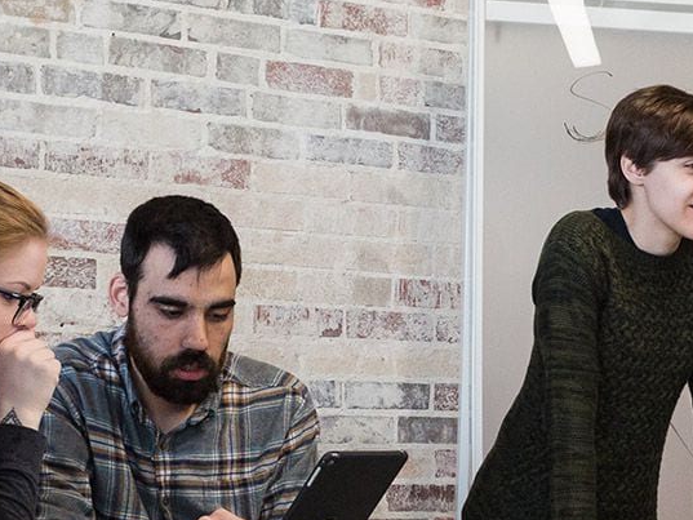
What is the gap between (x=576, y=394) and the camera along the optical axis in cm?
300

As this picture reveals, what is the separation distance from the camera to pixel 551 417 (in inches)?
119

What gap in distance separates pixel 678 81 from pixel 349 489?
190 centimetres

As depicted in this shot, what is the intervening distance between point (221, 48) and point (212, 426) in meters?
1.12

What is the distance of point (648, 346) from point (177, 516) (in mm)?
880

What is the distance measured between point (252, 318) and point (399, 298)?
36 centimetres

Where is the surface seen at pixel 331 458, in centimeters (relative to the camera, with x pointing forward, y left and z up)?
(215, 2, -24)

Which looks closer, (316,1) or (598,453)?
(598,453)

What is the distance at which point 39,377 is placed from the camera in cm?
255

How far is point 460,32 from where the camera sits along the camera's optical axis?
404 cm

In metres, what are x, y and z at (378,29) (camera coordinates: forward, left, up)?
(3.94, -0.07, 0.50)

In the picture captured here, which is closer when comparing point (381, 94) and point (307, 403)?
point (307, 403)

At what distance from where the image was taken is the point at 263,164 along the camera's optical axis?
3804 millimetres

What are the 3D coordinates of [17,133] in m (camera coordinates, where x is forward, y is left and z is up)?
(3.55, 0.63, 0.24)

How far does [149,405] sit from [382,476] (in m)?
0.66

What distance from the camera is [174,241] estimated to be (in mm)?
2921

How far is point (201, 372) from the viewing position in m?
2.86

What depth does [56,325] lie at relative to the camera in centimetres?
358

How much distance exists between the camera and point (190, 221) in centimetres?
293

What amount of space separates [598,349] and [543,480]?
0.25 m

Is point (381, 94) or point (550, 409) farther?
point (381, 94)
